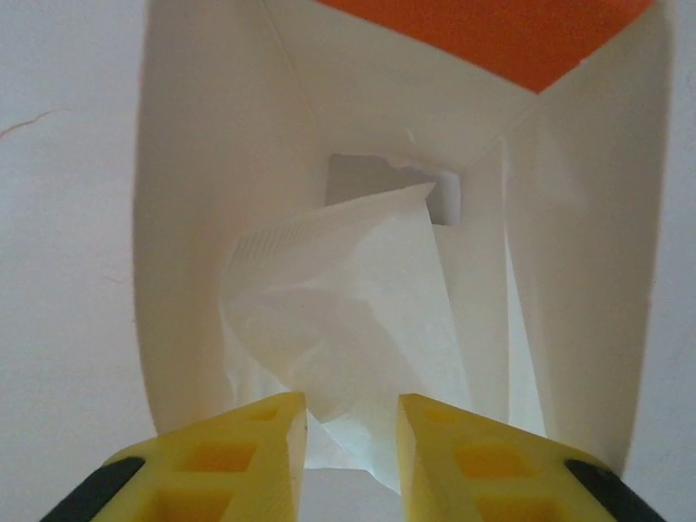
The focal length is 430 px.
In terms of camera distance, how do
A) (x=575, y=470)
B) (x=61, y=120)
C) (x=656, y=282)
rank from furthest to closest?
(x=656, y=282) > (x=61, y=120) > (x=575, y=470)

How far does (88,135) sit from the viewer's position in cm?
15.9

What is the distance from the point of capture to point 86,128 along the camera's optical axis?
15.9 centimetres

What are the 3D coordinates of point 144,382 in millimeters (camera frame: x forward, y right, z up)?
(163, -77, -46)

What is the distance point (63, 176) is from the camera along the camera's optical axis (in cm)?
15.8

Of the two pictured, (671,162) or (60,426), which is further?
(671,162)

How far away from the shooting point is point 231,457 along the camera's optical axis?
0.070m

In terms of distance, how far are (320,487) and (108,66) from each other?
0.183 metres

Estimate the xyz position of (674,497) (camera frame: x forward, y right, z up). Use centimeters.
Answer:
(18.8, 14.6, -10.5)

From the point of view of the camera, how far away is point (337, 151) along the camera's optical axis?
186mm

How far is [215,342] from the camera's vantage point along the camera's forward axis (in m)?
0.168

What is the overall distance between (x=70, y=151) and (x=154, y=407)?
0.334 feet

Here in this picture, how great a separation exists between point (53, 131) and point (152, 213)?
0.152 ft

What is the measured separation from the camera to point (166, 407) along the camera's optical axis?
0.541 feet

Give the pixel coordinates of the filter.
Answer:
[348,310]

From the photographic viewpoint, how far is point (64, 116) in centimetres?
15.8

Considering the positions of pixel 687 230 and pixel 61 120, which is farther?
pixel 687 230

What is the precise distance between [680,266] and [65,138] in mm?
260
